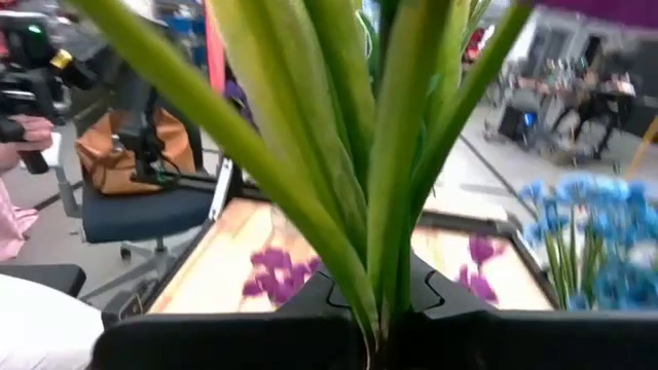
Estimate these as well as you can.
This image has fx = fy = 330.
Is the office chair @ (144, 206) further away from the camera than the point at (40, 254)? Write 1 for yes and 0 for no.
0
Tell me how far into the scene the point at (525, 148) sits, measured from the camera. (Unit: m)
approximately 4.879 m
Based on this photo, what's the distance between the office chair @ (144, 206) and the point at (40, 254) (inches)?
approximately 36.5 in
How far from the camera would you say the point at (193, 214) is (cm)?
approximately 135.6 cm
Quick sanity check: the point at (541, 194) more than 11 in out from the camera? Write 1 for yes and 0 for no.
1
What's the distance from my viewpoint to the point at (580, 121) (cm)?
approximately 439.9 cm
